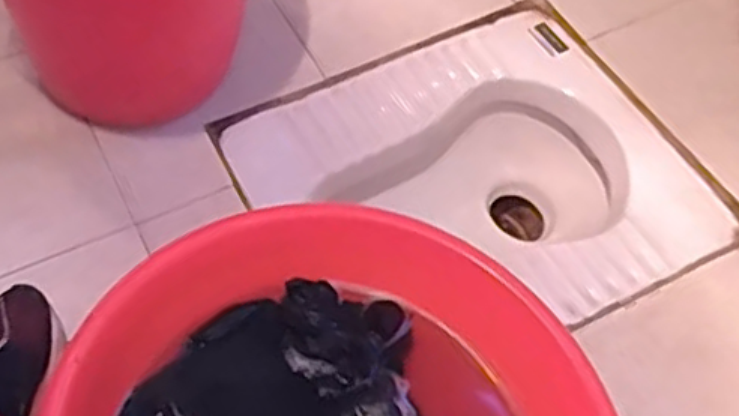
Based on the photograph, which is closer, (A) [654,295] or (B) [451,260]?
(B) [451,260]

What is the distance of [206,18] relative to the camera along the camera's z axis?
2.862 ft

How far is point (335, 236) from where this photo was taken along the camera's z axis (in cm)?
85.8

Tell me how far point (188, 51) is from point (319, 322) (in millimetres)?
319

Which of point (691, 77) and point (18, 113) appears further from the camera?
point (691, 77)

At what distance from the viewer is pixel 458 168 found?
126.7 centimetres

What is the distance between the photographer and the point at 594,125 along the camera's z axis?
1203 millimetres

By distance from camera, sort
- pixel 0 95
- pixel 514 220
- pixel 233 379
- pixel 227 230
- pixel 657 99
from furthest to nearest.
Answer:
pixel 514 220 > pixel 657 99 > pixel 0 95 > pixel 233 379 > pixel 227 230

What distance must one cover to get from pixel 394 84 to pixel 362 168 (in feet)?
0.544

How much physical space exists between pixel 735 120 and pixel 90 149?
0.836 meters

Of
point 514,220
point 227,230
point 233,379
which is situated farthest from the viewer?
point 514,220

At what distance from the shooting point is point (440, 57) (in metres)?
1.236

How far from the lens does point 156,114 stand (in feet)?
3.346

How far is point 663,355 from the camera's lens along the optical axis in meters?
0.987

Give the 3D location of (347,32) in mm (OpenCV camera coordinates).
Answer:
(-31, -247, 1194)

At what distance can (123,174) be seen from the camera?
101.2cm

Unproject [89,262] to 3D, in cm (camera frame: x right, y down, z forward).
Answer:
(-32.5, 6.4, 97.3)

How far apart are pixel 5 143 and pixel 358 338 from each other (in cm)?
50.4

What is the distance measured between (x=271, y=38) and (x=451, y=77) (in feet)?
0.899

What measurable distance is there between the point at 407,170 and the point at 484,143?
13.0 centimetres

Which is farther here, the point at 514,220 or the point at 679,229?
the point at 514,220

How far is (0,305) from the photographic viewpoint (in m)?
0.845

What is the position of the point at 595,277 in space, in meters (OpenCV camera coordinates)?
(0.253, 0.076, 1.046)
